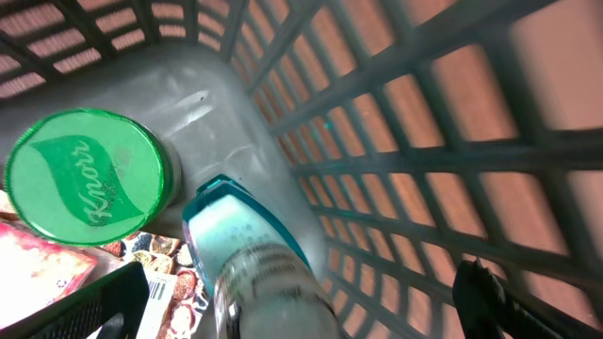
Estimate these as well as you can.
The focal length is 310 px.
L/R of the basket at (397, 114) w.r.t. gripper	right
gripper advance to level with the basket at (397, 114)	3 cm
